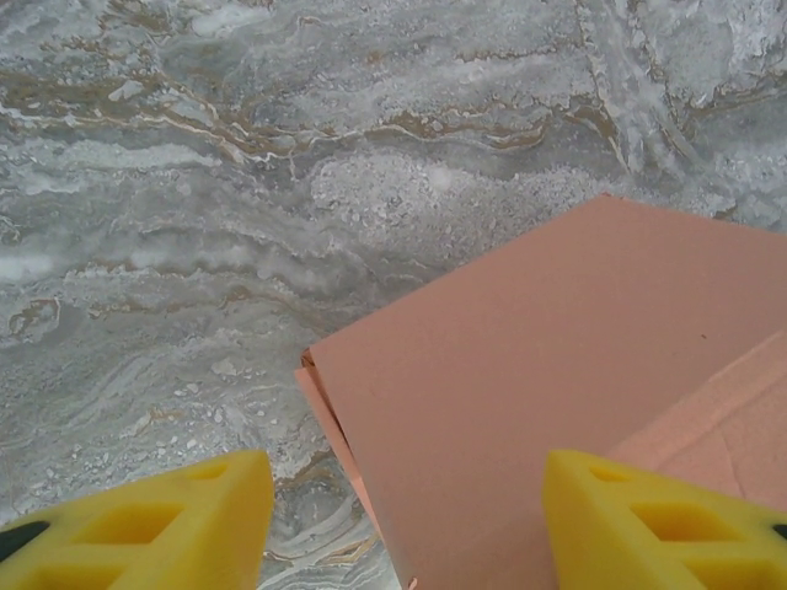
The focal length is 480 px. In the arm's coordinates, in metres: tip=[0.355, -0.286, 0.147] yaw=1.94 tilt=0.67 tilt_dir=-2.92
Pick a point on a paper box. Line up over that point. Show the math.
Paper box: pixel (504, 326)
Going straight down, the gripper lands at: (373, 432)
Gap right in the picture ≈ 0.037 m
Gap up in the picture ≈ 0.037 m
Picture right, in the arm's axes = (cos(yaw), sin(yaw)) = (cos(1.94), sin(1.94)) = (-0.361, 0.933)
Picture up, in the arm's axes = (-sin(yaw), cos(yaw)) = (-0.933, -0.361)
Move = gap right × picture right + gap up × picture up = 0.037 × (-0.361, 0.933) + 0.037 × (-0.933, -0.361) = (-0.048, 0.021) m
Goal = tip + move = (0.355, -0.286) + (-0.048, 0.021) = (0.307, -0.265) m
Length of the move = √((-0.048)² + 0.021²) = 0.052 m
Lined up before the move (within 0.02 m)? 0.052 ≥ 0.02, so no
